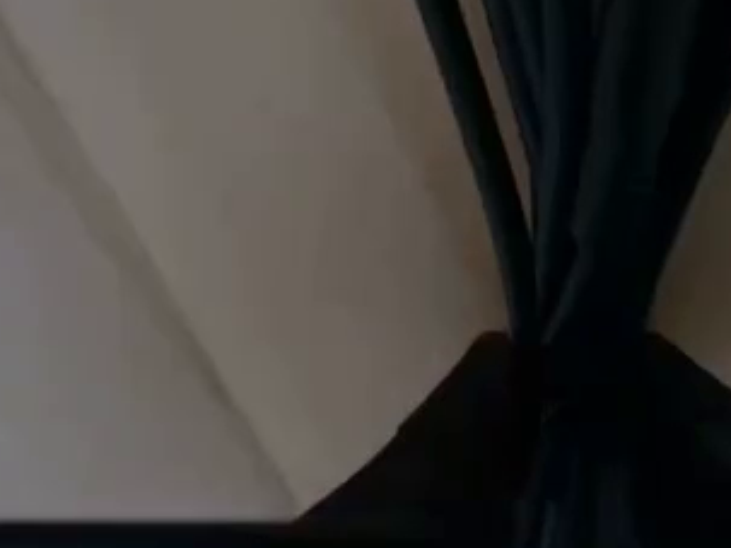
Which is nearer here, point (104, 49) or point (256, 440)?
point (104, 49)

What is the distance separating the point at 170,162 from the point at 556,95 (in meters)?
0.07

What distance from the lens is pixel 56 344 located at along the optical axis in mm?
152

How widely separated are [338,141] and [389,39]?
1.7 cm

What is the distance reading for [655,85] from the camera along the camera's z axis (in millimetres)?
81

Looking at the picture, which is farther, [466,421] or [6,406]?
[6,406]

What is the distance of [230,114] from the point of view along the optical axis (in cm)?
12.5

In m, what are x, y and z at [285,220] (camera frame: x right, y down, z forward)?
(-0.012, -0.009, 0.129)

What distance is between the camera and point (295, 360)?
0.454 feet

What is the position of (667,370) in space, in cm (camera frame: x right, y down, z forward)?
(3.5, 1.1, 8.8)

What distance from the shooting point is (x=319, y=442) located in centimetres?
14.3

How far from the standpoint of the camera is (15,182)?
141mm

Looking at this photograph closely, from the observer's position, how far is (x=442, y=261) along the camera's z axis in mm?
123

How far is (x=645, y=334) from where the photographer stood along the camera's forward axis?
0.327 ft

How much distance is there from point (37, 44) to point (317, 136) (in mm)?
46

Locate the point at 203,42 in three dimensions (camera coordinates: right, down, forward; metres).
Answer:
(-0.024, -0.035, 0.122)

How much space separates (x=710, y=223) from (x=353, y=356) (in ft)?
0.20

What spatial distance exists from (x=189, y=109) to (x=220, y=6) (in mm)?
17

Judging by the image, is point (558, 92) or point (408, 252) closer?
point (558, 92)

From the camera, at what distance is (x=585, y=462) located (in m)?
0.10

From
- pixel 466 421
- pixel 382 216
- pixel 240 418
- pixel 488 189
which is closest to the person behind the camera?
pixel 466 421

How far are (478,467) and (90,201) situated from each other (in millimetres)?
93

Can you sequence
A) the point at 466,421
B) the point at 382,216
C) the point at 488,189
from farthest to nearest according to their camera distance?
the point at 382,216 → the point at 488,189 → the point at 466,421
